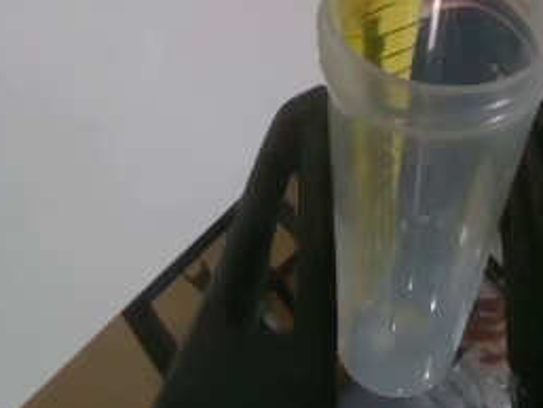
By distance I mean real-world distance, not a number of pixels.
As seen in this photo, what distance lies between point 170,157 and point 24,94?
90 mm

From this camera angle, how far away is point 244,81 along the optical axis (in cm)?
32.0

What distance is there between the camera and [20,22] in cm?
22.7

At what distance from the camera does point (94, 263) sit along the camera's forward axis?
0.36 m

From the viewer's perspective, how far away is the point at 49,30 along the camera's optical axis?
236 mm

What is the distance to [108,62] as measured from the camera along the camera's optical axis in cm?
26.3

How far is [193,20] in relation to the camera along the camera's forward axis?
272 millimetres

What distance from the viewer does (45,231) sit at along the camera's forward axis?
0.32 m

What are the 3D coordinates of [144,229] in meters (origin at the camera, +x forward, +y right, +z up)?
(0.361, -0.063, -0.012)

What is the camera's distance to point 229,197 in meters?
0.39

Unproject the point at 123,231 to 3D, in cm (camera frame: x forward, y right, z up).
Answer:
(35.3, -7.1, -1.3)

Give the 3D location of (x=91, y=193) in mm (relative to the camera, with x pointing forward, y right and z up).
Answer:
(315, -78, 5)

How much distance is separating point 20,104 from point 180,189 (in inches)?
4.49

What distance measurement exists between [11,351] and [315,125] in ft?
0.99

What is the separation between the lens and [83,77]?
0.26 meters
